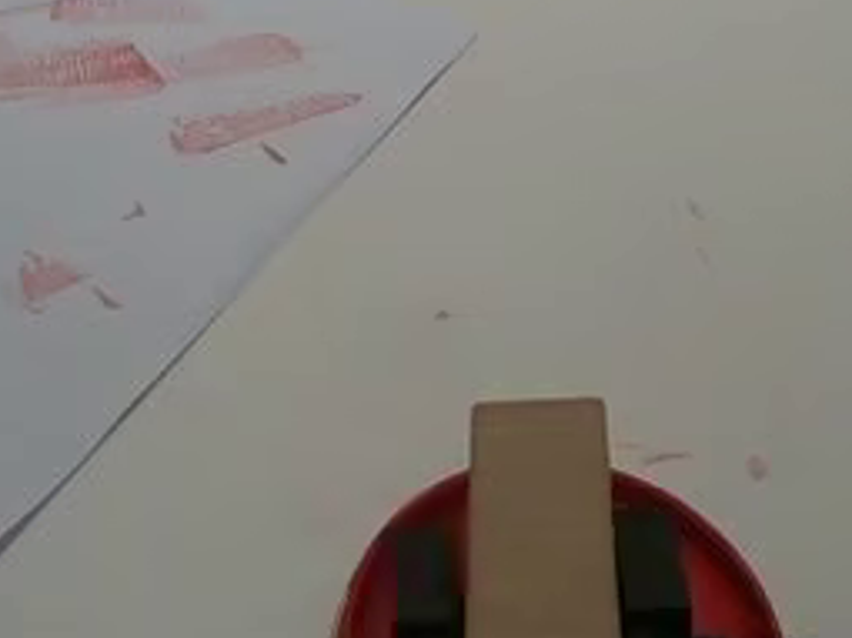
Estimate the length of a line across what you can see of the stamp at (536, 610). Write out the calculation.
True size ≈ 1.7 cm
Edge pixels: (465, 613), (615, 607)
Size in pixels = √((615 − 465)² + (613 − 607)²) = 150 px
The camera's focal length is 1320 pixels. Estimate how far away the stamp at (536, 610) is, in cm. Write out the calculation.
Depth = focal length × true size / size in pixels = 1320 × 1.7 / 150 = 15.0 cm
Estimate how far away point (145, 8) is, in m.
0.295
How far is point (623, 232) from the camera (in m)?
0.271
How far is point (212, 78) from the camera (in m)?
0.282
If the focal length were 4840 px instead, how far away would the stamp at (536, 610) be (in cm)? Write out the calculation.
Depth = focal length × true size / size in pixels = 4840 × 1.7 / 150 = 54.9 cm
